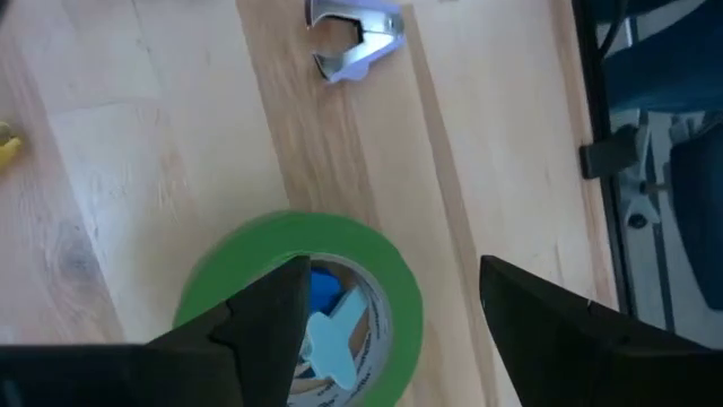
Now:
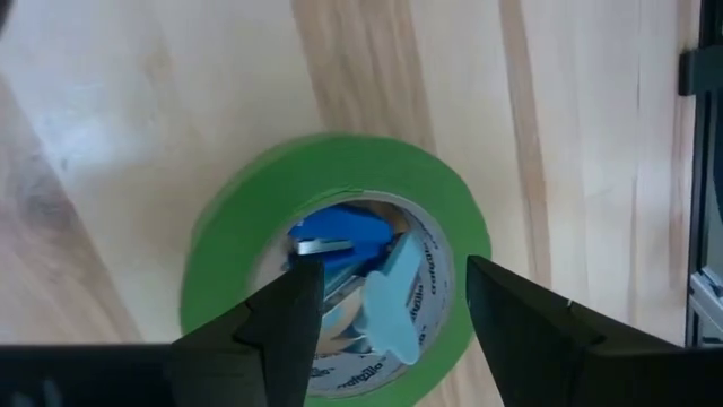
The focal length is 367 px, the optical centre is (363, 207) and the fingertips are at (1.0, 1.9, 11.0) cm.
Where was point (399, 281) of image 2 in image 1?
[342, 323]
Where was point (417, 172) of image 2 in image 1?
[359, 241]
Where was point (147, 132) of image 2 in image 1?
[158, 209]
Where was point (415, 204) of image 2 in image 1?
[358, 264]
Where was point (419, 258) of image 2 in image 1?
[364, 308]
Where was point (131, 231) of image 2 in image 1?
[138, 281]
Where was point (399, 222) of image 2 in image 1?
[347, 278]
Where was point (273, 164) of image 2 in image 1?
[249, 232]
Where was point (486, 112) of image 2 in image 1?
[420, 197]
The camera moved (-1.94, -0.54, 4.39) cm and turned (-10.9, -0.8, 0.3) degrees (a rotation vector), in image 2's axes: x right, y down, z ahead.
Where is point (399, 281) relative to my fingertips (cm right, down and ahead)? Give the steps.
Same point in image 1: (342, 323)
Lens distortion: small
Corrected for the turn = (342, 323) rotated by (10.9, 0.8, -0.3) degrees = (348, 250)
Parallax in x = 348 - 399 = -51 px
Pixels from centre = 348 - 363 = -15 px
Depth = (focal length * move right - pixels from centre * move ahead) / parallax = (367 * (-1.94) - (-15) * 4.39) / (-51) = (-711.98 - (-65.85)) / (-51) = -646.13 / (-51) = 12.7 cm
Right of the camera = (x - centre x) * depth / focal length = (399 - 363) * 12.7 / 367 = 1.2 cm
Down from the camera = (y - centre y) * depth / focal length = (281 - 207) * 12.7 / 367 = 2.6 cm
From the fingertips = (right, down, depth) - fingertips = (1.2, 2.6, 12.7) - (1.0, 1.9, 11.0) = (0.2, 0.7, 1.7) cm
Between the fingers? maybe
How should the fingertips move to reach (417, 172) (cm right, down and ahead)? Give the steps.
Same point in image 1: (359, 241)
Lens distortion: small
Corrected for the turn = (359, 241) rotated by (10.9, 0.8, -0.3) degrees = (364, 171)
Parallax in x = 364 - 417 = -53 px
Pixels from centre = 364 - 363 = 1 px
Depth = (focal length * move right - pixels from centre * move ahead) / parallax = (367 * (-1.94) - 1 * 4.39) / (-53) = (-711.98 - 4.39) / (-53) = -716.37 / (-53) = 13.5 cm
Right of the camera = (x - centre x) * depth / focal length = (417 - 363) * 13.5 / 367 = 2.0 cm
Down from the camera = (y - centre y) * depth / focal length = (172 - 207) * 13.5 / 367 = -1.3 cm
From the fingertips = (right, down, depth) - fingertips = (2.0, -1.3, 13.5) - (1.0, 1.9, 11.0) = (1.0, -3.2, 2.5) cm
Between the fingers? no
